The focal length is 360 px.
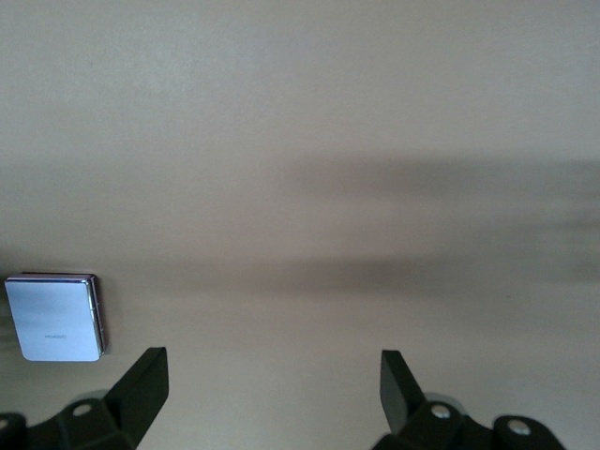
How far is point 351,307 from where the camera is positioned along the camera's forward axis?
0.33 meters

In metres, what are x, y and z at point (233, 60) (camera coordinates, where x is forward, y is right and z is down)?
(0.274, -0.052, -0.126)

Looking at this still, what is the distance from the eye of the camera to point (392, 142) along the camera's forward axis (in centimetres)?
28.5

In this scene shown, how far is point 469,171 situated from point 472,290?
0.11 m

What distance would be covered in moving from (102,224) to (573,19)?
40.0cm

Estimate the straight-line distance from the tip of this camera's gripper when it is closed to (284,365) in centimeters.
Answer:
20.3

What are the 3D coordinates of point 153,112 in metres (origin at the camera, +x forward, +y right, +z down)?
(0.288, -0.119, -0.091)

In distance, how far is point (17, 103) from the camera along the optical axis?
291 mm

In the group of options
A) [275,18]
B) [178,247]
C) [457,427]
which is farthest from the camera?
[178,247]

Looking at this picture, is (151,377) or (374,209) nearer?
(151,377)

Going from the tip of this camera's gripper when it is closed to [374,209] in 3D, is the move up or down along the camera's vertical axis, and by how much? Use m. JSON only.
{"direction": "up", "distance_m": 0.074}

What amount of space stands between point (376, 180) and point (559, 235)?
0.16 metres

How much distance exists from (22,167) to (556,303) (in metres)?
0.48

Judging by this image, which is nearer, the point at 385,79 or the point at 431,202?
the point at 385,79

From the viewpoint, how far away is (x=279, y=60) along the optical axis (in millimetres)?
272

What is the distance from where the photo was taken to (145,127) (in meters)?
0.29

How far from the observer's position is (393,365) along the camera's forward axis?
0.433ft

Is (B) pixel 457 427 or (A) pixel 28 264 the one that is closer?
(B) pixel 457 427

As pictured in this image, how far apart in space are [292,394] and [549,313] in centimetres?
25.2

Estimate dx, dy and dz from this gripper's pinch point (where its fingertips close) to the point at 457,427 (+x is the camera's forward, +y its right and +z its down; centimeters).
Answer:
(-6.6, 5.3, -0.5)

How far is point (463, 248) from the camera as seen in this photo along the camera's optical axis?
0.31 metres

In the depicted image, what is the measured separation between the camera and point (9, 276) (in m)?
0.34

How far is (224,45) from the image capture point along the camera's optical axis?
27.1 cm

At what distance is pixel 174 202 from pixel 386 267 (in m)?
0.19

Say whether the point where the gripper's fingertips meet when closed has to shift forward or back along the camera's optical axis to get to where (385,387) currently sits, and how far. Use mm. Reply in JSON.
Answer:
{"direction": "back", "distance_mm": 24}

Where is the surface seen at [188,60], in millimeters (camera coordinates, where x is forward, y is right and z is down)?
(275, -87, -127)

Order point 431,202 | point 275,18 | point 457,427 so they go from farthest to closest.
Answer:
point 431,202
point 275,18
point 457,427
